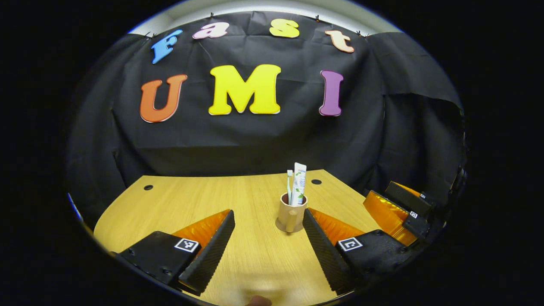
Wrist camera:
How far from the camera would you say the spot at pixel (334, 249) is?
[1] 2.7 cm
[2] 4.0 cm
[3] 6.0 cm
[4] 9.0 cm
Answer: [3] 6.0 cm
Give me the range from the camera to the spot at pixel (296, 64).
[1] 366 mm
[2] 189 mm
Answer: [1] 366 mm
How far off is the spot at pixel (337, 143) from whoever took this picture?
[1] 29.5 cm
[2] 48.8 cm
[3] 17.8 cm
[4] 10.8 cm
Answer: [2] 48.8 cm
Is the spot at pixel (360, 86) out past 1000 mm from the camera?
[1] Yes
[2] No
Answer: [2] No
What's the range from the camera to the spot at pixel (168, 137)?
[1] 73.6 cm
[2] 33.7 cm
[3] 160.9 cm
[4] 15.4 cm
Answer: [2] 33.7 cm
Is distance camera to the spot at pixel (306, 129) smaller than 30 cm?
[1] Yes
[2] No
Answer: [2] No
